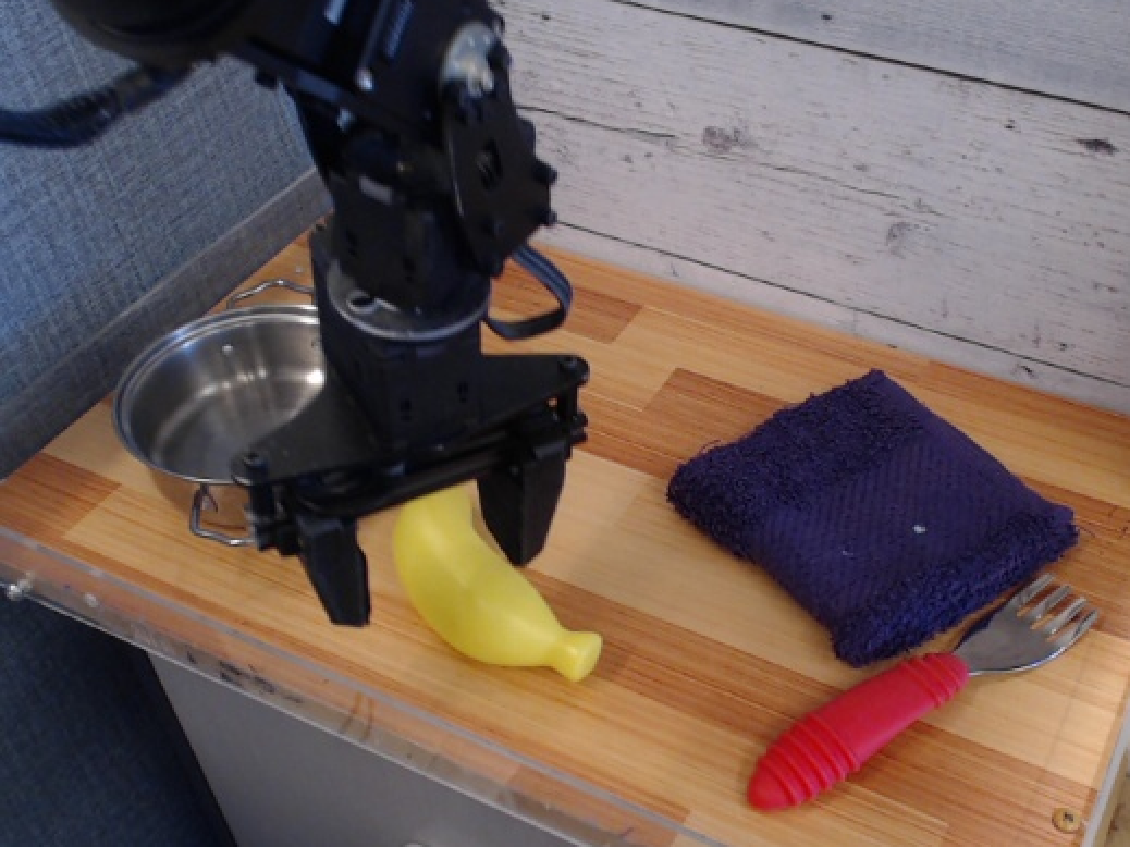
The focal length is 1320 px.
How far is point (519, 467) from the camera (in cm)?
38.3
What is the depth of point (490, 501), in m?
0.42
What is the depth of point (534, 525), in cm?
40.2
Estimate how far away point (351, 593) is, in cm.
37.7
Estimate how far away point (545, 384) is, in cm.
37.5
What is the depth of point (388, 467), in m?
0.37
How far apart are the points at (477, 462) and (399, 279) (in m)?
0.08
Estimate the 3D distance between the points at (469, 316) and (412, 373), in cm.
2.4
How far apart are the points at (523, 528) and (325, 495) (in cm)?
6.5
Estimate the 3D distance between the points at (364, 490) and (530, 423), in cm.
5.1
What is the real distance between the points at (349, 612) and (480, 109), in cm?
16.3
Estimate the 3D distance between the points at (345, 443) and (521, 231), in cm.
7.6
